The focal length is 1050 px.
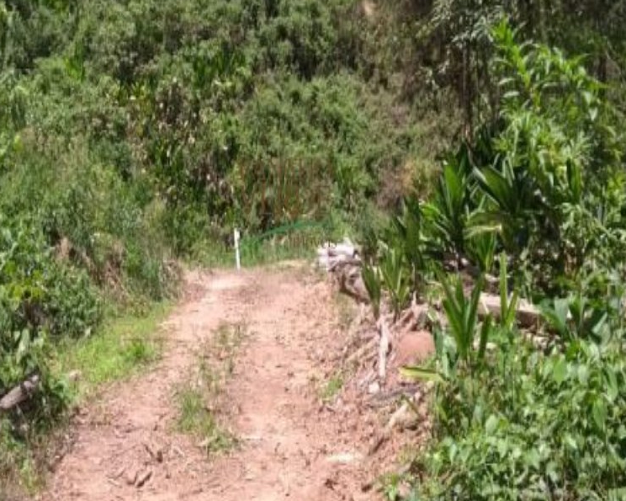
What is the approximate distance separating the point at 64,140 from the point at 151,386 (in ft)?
23.9

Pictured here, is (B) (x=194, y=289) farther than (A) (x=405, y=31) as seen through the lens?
No

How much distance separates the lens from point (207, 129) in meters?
15.3

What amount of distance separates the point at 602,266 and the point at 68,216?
5203mm

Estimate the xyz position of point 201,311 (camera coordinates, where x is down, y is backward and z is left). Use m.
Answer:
(0.52, -9.08, 0.96)

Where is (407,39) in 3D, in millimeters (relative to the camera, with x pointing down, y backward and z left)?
(-3331, -16593, -1498)

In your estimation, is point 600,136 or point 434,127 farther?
point 434,127

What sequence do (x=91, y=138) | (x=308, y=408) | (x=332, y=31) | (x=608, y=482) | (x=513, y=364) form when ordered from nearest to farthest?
1. (x=608, y=482)
2. (x=513, y=364)
3. (x=308, y=408)
4. (x=91, y=138)
5. (x=332, y=31)

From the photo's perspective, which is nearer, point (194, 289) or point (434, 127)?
point (194, 289)

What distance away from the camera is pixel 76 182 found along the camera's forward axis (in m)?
10.2

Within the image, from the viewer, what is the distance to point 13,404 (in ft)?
19.2

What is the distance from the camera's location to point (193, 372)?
6.94m

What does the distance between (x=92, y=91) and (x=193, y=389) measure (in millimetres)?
9874

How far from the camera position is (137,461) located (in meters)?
5.68

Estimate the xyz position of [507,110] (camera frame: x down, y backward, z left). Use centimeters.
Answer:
(-86, -652, -120)

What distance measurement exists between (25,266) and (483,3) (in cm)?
528

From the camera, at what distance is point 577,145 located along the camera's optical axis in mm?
6115

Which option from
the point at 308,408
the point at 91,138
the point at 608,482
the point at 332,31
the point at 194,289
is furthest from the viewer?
the point at 332,31

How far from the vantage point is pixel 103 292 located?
29.5 feet

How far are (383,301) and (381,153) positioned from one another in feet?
30.0

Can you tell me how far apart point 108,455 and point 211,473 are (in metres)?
0.66

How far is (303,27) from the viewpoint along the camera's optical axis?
56.8 ft

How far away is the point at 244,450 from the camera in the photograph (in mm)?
5715
